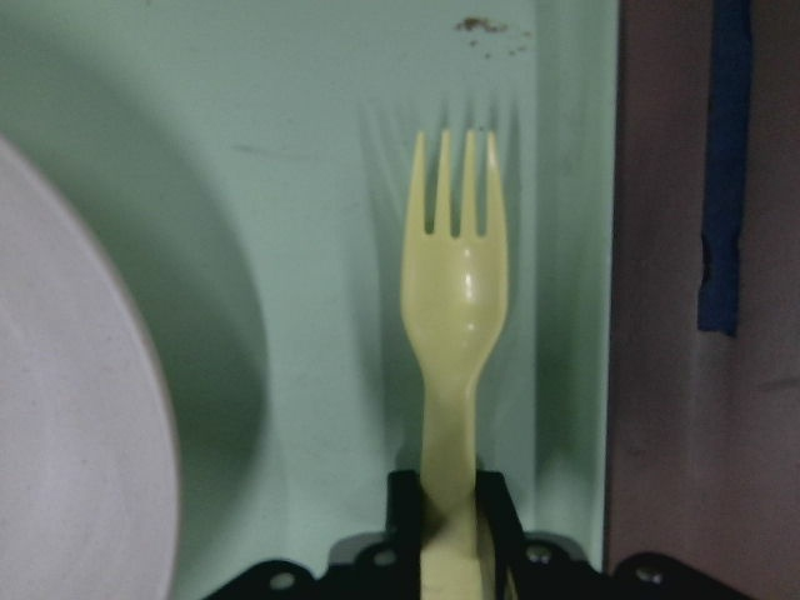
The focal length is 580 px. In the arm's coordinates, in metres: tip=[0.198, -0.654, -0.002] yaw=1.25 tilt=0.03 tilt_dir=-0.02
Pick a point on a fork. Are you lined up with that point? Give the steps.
Fork: at (454, 278)
Where the gripper would land: (445, 510)
Error right in the image ≈ 0.003 m
Error up in the image ≈ 0.065 m
Image right, in the arm's axes = (cos(yaw), sin(yaw)) = (cos(1.25), sin(1.25)) = (0.315, 0.949)
Image up, in the arm's axes = (-sin(yaw), cos(yaw)) = (-0.949, 0.315)
Move = error right * image right + error up * image up = 0.003 * (0.315, 0.949) + 0.065 * (-0.949, 0.315) = (-0.061, 0.023) m
Goal = tip + move = (0.198, -0.654) + (-0.061, 0.023) = (0.137, -0.631) m
Length of the move = sqrt((-0.061)^2 + 0.023^2) = 0.065 m
Lined up (within 0.02 m)? 0.065 >= 0.02, so no
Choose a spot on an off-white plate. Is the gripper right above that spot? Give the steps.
Off-white plate: at (88, 431)
Where the gripper would land: (445, 510)
Error right in the image ≈ -0.090 m
Error up in the image ≈ 0.028 m
Image right, in the arm's axes = (cos(yaw), sin(yaw)) = (cos(1.25), sin(1.25)) = (0.315, 0.949)
Image up, in the arm's axes = (-sin(yaw), cos(yaw)) = (-0.949, 0.315)
Move = error right * image right + error up * image up = -0.090 * (0.315, 0.949) + 0.028 * (-0.949, 0.315) = (-0.055, -0.077) m
Goal = tip + move = (0.198, -0.654) + (-0.055, -0.077) = (0.143, -0.731) m
Length of the move = sqrt((-0.055)^2 + (-0.077)^2) = 0.095 m
Lined up (within 0.02 m)? 0.095 >= 0.02, so no
